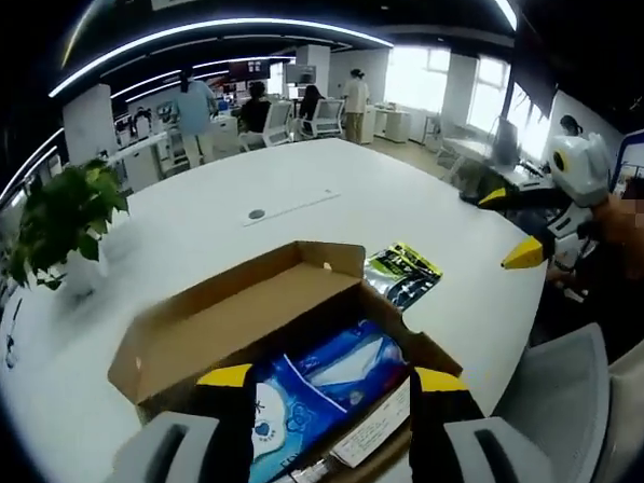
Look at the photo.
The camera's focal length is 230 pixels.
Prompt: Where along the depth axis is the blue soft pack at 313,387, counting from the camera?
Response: 187 mm

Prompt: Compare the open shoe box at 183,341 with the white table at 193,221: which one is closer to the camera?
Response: the open shoe box

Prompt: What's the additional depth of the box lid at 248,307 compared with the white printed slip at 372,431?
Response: 122 mm

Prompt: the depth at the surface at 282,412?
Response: 172 mm

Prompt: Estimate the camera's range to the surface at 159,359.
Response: 186 mm

